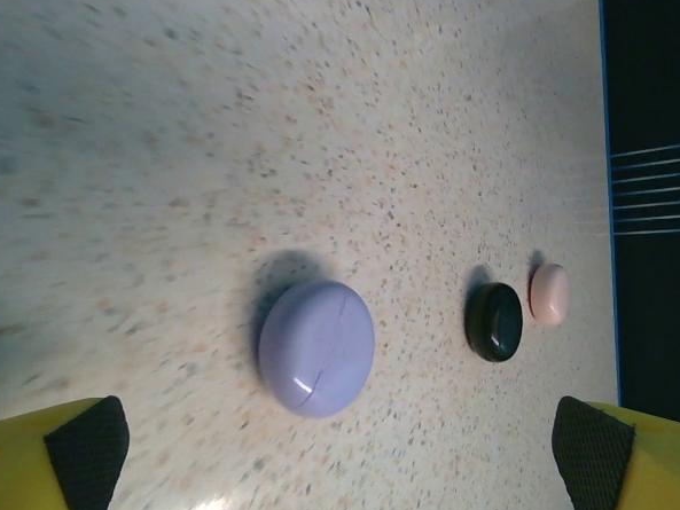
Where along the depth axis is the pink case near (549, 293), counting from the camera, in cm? The pink case near (549, 293) sits about 34.1 centimetres away.
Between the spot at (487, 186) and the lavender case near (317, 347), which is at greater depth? My answer is the spot at (487, 186).
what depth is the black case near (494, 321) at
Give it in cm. 26.1 centimetres from the camera.
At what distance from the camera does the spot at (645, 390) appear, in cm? It's 61.8 centimetres away.
